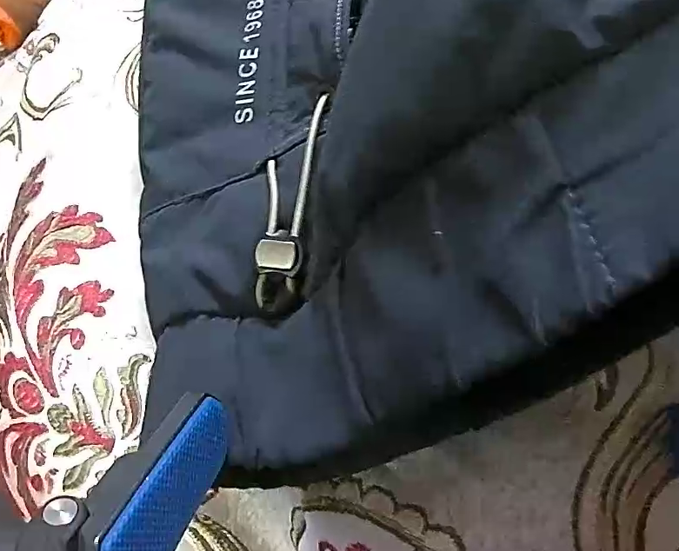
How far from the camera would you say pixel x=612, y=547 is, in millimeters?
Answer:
Around 92 mm.
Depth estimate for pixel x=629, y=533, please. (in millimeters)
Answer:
90 mm.
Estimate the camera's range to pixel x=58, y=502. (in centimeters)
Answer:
It's roughly 7.8 cm from the lens.
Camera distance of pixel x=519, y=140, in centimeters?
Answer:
It's roughly 7.3 cm from the lens.
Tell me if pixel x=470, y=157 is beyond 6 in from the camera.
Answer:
no
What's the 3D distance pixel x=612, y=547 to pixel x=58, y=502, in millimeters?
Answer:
Roughly 107 mm in a straight line.
